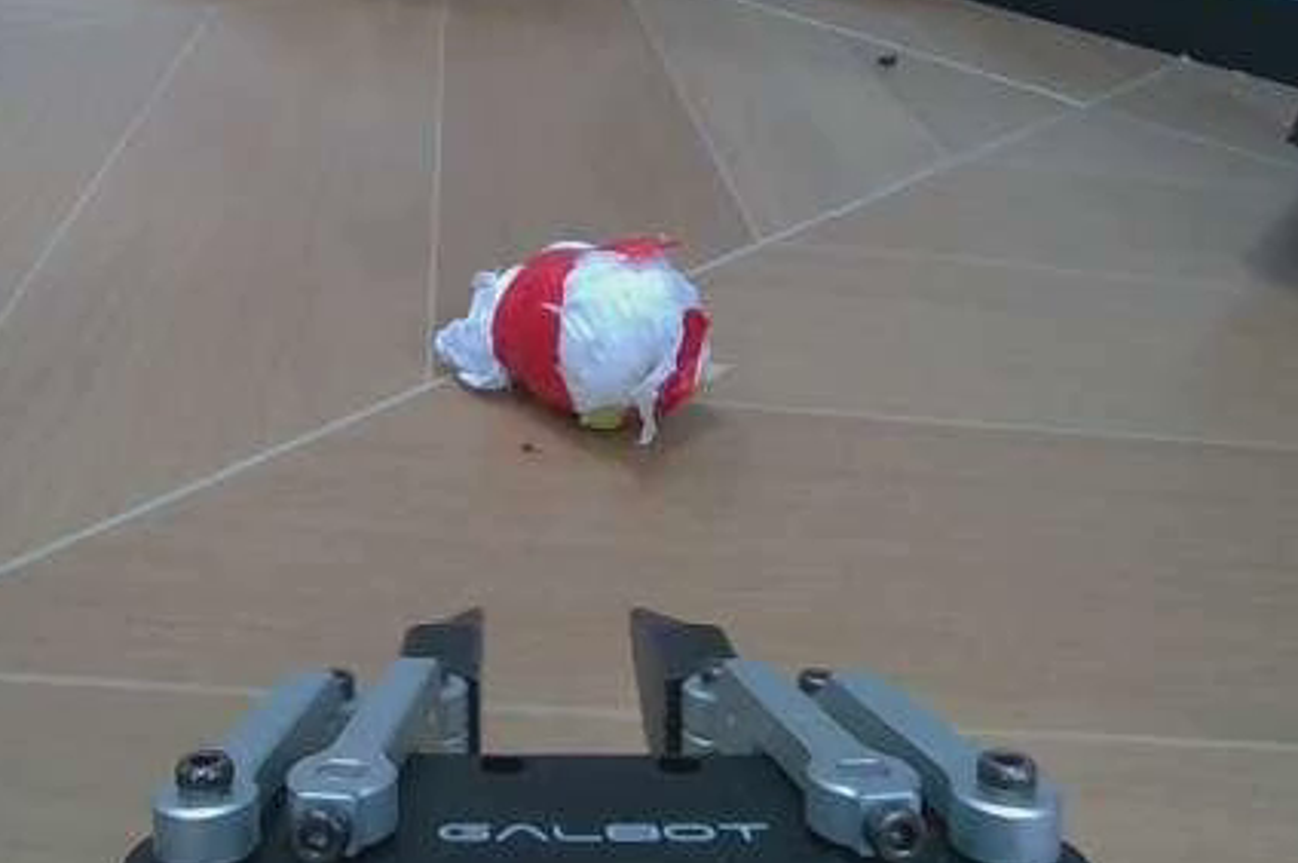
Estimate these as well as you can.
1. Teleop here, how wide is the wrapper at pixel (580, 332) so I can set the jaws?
54 mm, roughly.
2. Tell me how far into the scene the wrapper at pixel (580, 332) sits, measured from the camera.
The depth is 350 mm.
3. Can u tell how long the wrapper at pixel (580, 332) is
79 mm end to end.
